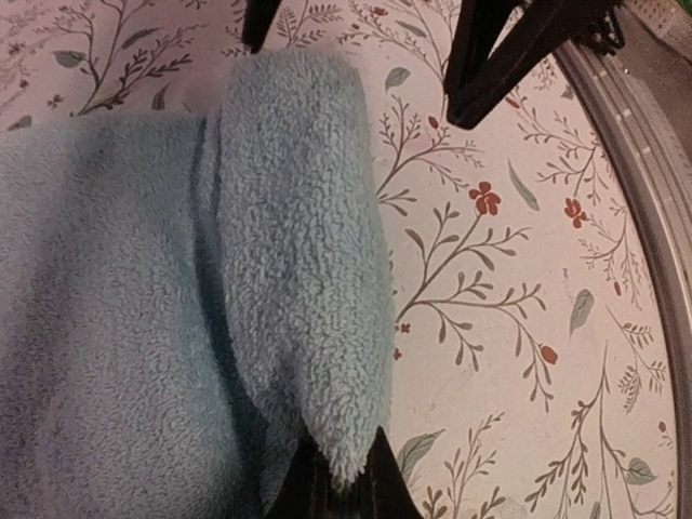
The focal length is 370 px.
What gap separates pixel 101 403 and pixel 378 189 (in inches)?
5.12

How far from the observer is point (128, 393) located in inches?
3.35

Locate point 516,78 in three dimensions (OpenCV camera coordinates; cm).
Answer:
(5.1, -5.2, 9.2)

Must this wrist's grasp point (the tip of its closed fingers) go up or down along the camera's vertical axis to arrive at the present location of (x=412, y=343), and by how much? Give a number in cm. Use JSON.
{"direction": "up", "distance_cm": 1.9}

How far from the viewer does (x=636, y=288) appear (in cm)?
16.8

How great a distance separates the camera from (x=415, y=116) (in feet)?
0.581

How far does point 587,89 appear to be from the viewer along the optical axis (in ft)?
0.786

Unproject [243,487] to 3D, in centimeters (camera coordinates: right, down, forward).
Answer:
(-2.8, 6.5, 8.7)

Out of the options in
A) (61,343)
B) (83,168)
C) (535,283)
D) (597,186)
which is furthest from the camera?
(597,186)

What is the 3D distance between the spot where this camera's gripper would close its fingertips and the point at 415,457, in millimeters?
39

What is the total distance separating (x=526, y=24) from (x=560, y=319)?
0.126m

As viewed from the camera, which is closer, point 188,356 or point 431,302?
point 188,356

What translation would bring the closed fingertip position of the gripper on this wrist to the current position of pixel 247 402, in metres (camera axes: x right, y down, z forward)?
(-0.027, -0.010, 0.001)

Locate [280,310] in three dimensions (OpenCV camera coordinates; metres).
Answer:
(-0.015, 0.013, 0.085)

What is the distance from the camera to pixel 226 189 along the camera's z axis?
10.2 cm

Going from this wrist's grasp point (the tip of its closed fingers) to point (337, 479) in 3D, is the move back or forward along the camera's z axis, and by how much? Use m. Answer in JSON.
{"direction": "back", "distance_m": 0.025}

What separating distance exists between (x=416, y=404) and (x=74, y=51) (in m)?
0.256

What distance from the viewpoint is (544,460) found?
0.122 metres

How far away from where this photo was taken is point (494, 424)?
0.409ft

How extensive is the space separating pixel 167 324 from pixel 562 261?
17.4 centimetres

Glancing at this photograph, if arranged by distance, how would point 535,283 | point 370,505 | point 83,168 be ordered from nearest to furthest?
1. point 370,505
2. point 83,168
3. point 535,283

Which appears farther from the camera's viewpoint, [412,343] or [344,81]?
[412,343]

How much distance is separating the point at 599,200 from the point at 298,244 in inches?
7.77

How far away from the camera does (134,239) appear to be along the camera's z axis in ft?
0.340

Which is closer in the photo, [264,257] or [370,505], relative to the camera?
[370,505]

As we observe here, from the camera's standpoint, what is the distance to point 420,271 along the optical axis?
0.143 metres

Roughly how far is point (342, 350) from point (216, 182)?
0.071 m
